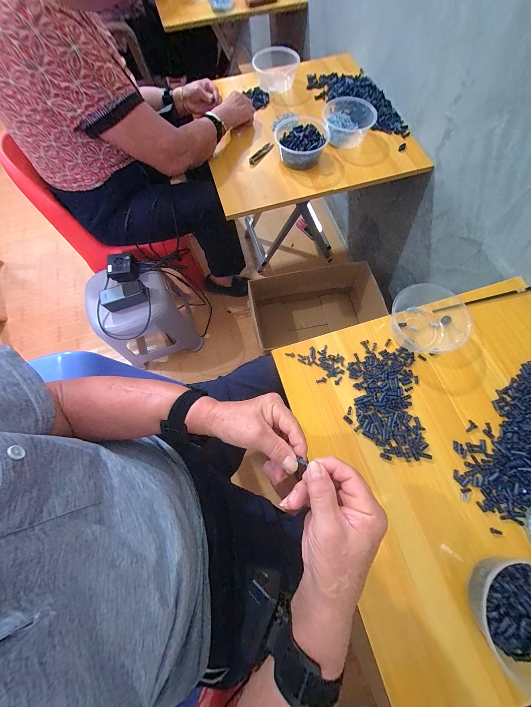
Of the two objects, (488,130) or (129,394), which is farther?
(488,130)

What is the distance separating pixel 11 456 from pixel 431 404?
566 millimetres

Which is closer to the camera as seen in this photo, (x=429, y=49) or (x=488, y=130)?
(x=488, y=130)

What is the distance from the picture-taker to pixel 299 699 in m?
0.190

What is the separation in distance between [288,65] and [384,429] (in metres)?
1.127

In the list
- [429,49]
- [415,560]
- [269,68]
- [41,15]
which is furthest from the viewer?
[269,68]

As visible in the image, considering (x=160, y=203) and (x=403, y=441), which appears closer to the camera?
(x=403, y=441)

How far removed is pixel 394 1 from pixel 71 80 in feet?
2.898

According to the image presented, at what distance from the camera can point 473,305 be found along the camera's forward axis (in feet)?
1.657

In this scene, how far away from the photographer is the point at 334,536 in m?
0.203

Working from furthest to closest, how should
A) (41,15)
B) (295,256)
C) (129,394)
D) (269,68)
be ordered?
(295,256), (269,68), (41,15), (129,394)

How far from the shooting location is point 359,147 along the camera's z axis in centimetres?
68.5

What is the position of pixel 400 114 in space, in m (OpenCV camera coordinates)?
(0.407, -0.722, 0.706)

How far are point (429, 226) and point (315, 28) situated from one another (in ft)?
3.658

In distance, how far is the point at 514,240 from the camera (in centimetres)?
52.4

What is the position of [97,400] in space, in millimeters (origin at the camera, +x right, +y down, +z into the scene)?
(-210, 59, 292)

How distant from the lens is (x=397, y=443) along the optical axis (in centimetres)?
42.1

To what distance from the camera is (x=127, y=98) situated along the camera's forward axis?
0.523 metres

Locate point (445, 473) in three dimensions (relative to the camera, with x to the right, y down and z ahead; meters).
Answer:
(0.311, 0.207, 0.404)

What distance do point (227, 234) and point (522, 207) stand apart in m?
0.813

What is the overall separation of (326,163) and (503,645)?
993mm

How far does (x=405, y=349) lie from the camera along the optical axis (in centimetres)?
47.6

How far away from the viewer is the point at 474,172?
561 millimetres
